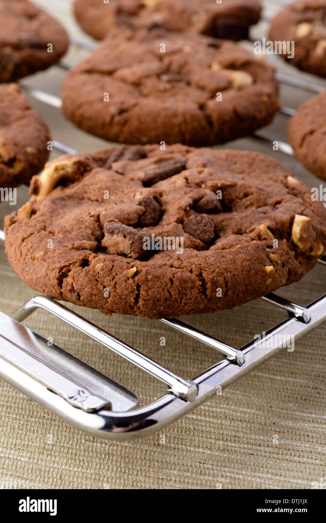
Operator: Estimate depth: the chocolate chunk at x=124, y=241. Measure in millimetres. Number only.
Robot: 233
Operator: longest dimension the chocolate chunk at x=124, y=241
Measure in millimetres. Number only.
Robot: 13
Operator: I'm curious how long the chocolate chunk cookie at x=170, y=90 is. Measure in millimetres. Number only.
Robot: 77
